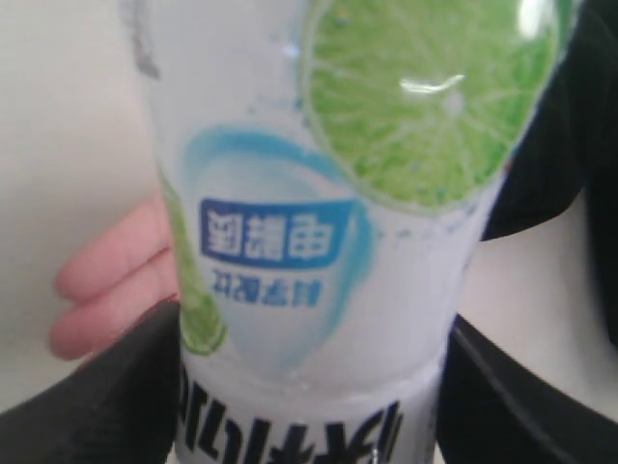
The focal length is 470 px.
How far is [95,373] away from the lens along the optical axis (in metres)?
0.081

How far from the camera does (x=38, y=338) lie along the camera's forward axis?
23.2 cm

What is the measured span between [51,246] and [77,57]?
0.098 metres

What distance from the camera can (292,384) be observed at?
0.077 metres

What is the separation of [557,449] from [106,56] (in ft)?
0.869

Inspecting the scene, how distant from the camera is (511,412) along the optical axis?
7.3 cm

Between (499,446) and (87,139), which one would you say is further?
(87,139)

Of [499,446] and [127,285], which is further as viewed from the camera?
[127,285]

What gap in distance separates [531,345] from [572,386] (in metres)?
0.077

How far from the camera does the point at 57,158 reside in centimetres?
24.1

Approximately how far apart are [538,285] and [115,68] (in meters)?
0.393

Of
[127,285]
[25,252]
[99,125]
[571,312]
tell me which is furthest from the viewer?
[571,312]

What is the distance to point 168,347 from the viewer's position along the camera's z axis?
9.8 centimetres

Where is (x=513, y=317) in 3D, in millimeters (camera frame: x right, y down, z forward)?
(181, 94, 420)

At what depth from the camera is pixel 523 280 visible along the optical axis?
0.431m

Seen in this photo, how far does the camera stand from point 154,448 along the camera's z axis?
0.310 ft

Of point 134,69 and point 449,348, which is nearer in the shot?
point 449,348

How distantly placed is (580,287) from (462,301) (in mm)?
171

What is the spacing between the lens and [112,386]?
77 mm

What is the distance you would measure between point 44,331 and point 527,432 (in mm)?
232

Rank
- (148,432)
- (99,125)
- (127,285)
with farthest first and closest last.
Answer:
(99,125) > (127,285) > (148,432)

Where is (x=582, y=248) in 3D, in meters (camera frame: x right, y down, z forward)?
(0.276, 0.038, 0.482)

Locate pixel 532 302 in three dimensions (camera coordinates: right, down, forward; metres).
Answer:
(0.204, 0.083, 0.435)
